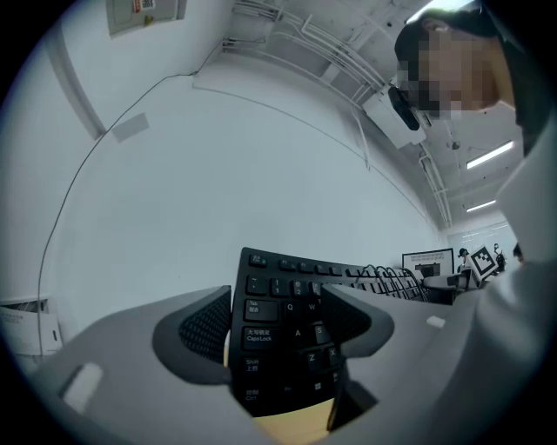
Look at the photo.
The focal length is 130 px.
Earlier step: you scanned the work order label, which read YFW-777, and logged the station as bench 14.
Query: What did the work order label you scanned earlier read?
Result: The work order label read YFW-777.
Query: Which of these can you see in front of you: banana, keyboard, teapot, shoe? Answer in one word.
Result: Keyboard
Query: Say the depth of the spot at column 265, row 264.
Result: ~10.6 cm
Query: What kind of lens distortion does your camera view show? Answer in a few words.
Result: Strong fisheye distortion, dark corners
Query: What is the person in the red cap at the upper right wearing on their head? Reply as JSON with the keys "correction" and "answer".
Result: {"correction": "The cap is dark, not red.", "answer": "a dark cap"}
